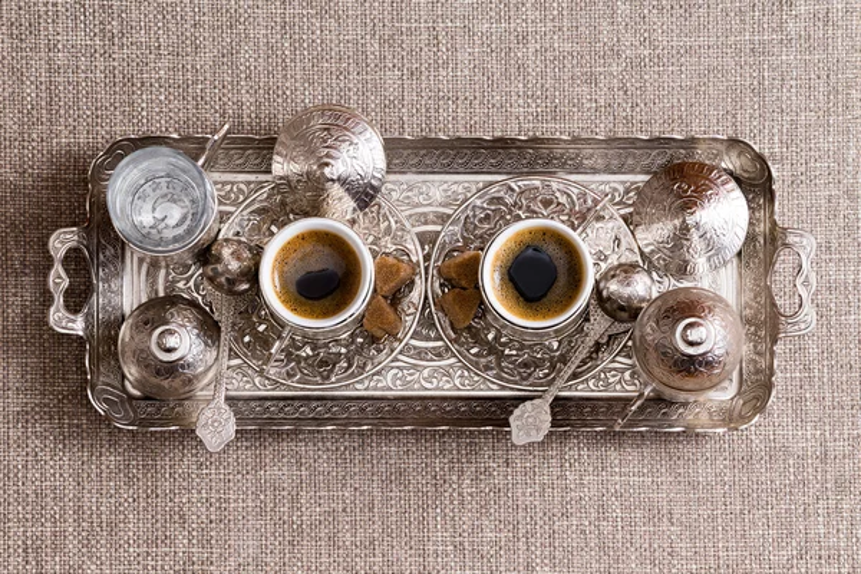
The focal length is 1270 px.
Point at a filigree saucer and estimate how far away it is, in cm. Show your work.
Pixel: (494, 336)
Edges: (511, 388), (546, 177)
Size in the image = √((546 − 511)² + (388 − 177)²) = 214 px
Real size ≈ 11.7 cm
Depth = focal length × real size / size in the image = 1270 × 11.7 / 214 = 69.4 cm
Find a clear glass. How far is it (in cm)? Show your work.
Pixel: (161, 201)
Edges: (119, 162), (200, 237)
Size in the image = √((200 − 119)² + (237 − 162)²) = 110 px
Real size ≈ 5.9 cm
Depth = focal length × real size / size in the image = 1270 × 5.9 / 110 = 68.1 cm
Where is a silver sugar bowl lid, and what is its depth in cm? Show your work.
Pixel: (690, 218)
Edges: (640, 244), (742, 193)
Size in the image = √((742 − 640)² + (244 − 193)²) = 114 px
Real size ≈ 6.1 cm
Depth = focal length × real size / size in the image = 1270 × 6.1 / 114 = 68.0 cm
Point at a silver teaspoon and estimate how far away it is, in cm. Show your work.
Pixel: (603, 322)
Edges: (515, 444), (642, 267)
Size in the image = √((642 − 515)² + (444 − 267)²) = 218 px
Real size ≈ 11.6 cm
Depth = focal length × real size / size in the image = 1270 × 11.6 / 218 = 67.6 cm
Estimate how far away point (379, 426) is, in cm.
69.7
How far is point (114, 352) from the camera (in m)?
0.696
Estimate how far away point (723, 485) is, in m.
0.718
